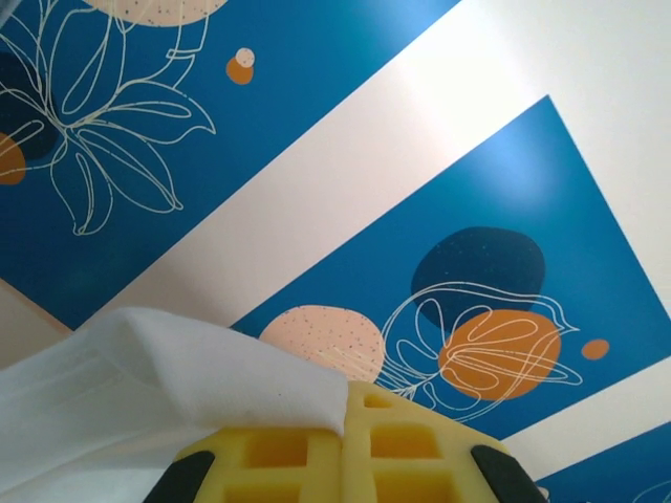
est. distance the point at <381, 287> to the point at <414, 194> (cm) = 12
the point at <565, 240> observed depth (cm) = 48
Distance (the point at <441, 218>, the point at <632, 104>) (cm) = 22
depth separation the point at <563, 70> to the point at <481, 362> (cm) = 16
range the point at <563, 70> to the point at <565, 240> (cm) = 19
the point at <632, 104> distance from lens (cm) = 41
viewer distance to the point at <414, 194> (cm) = 46
